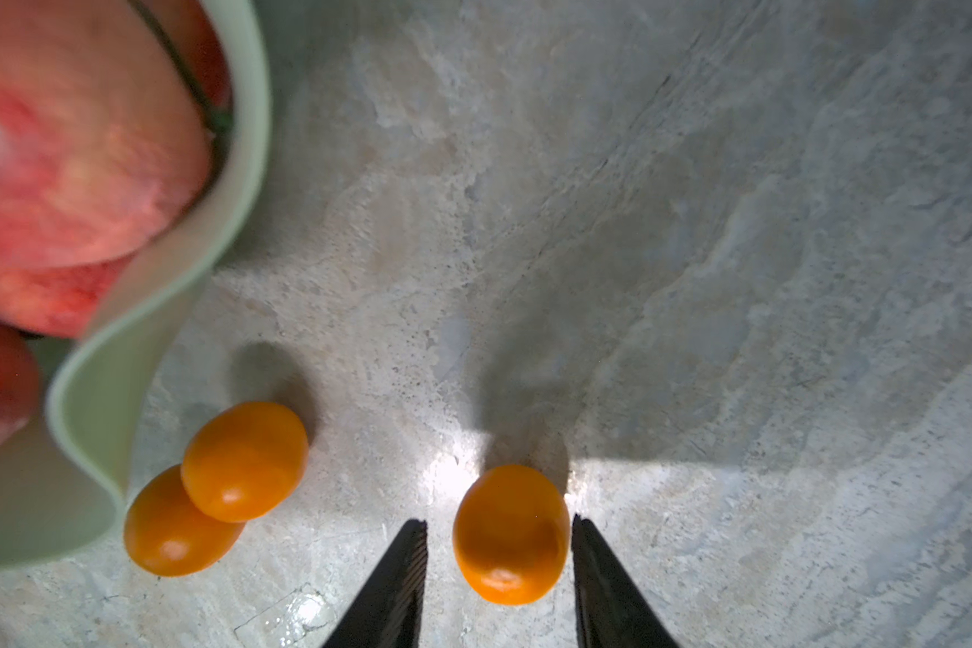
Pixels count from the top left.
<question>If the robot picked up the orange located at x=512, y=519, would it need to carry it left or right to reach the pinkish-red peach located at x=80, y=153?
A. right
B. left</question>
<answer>B</answer>
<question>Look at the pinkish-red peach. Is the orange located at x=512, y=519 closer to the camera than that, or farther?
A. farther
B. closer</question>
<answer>A</answer>
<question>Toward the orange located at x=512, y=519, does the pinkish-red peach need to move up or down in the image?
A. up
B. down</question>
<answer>B</answer>
